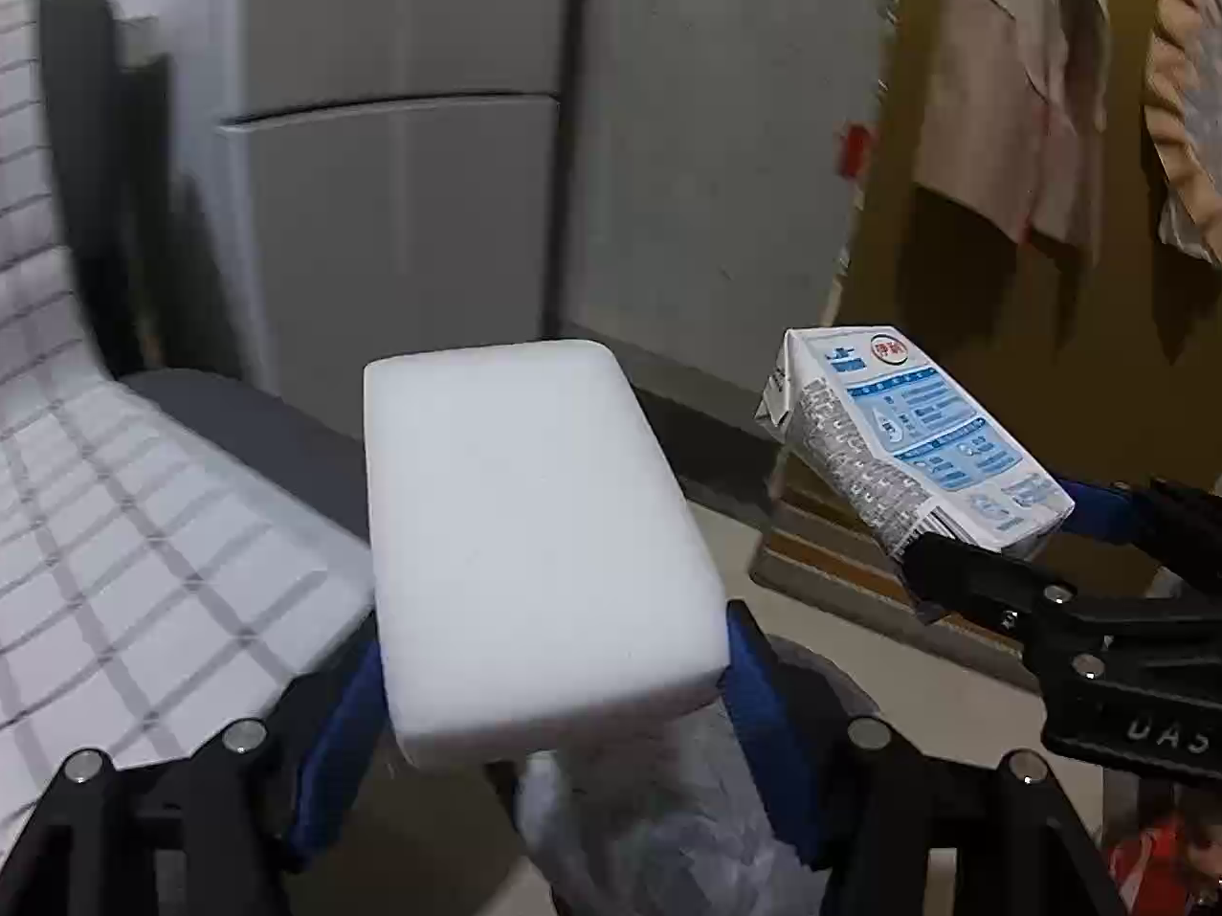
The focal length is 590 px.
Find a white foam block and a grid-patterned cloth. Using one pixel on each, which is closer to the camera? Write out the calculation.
White foam block: pixel (548, 588), depth ~ 10.0 cm
Grid-patterned cloth: pixel (118, 600), depth ~ 18.6 cm
Depths: 10.0 < 18.6
Closer to the camera: white foam block
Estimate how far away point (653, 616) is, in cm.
9.8
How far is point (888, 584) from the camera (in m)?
0.807
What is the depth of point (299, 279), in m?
0.508
